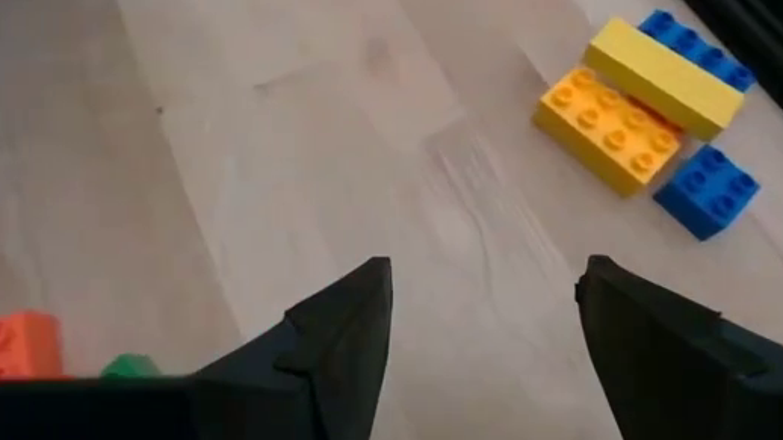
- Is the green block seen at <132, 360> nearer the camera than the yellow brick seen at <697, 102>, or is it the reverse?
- Pretty sure it's the green block.
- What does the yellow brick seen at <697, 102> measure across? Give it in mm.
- Around 27 millimetres, I'd say.
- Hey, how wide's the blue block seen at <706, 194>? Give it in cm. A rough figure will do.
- My estimate is 3 centimetres.
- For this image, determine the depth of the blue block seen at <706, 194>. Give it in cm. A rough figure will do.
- Around 22 centimetres.
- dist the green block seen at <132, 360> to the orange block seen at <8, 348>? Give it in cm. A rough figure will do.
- Looks like 4 centimetres.
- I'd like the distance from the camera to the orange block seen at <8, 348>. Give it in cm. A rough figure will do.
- Roughly 18 centimetres from the viewpoint.
